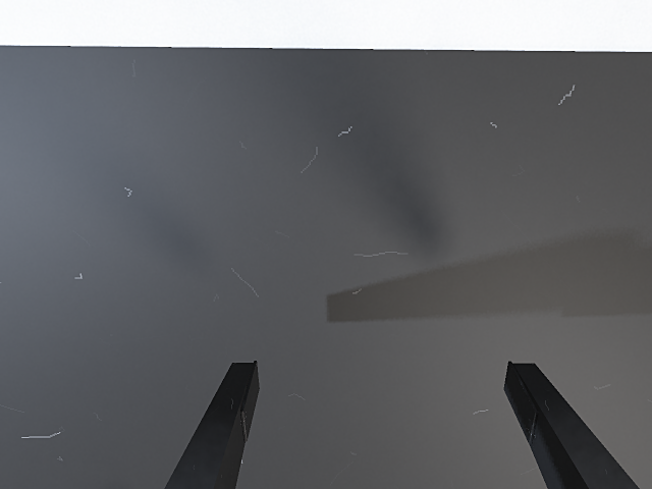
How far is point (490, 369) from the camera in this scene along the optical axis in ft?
0.539

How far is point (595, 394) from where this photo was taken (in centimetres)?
16.9

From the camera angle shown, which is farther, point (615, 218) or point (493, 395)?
point (493, 395)

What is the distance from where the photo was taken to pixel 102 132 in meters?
0.130

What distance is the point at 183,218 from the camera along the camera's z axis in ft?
0.461

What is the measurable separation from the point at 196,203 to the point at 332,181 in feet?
0.134

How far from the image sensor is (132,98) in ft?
0.414

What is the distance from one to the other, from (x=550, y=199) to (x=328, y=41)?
78 millimetres

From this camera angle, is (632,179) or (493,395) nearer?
(632,179)

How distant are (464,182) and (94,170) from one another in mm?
107

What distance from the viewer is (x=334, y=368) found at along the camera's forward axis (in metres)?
0.164

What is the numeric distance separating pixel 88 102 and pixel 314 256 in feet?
0.250

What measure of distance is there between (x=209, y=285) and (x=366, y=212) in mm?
55

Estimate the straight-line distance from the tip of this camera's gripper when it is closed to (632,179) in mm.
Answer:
92

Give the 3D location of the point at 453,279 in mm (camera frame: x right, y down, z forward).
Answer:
(41, 11, 149)

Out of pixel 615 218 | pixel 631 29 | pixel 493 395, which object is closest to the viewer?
pixel 631 29

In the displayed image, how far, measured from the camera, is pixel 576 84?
12.5cm

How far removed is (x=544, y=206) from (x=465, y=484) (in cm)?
11.9

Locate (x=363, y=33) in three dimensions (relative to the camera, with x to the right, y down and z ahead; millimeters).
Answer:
(10, -54, 120)

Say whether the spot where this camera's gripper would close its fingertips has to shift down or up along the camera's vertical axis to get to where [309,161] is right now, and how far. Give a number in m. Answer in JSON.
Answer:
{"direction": "up", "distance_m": 0.059}

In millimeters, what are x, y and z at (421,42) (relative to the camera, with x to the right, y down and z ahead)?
(25, -52, 121)

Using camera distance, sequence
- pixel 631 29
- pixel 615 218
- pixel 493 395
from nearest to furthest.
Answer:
pixel 631 29
pixel 615 218
pixel 493 395

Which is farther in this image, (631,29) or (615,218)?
(615,218)

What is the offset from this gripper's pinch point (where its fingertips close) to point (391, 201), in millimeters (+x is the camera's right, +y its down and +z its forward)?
(4, -48, 10)

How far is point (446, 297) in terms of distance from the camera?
152 millimetres

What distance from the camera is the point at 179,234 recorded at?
0.468ft
